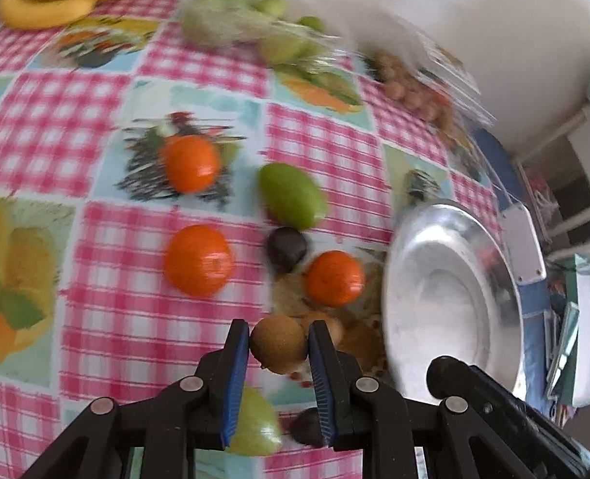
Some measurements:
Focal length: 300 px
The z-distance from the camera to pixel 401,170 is 302 mm.
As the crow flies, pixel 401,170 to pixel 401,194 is 32 mm.
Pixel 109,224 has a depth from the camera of 162 mm.
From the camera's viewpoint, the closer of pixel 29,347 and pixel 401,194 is pixel 29,347.
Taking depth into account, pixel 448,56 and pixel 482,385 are 427 mm apart.
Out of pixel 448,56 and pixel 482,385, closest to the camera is pixel 482,385.
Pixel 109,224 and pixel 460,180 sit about 404 mm from each other.
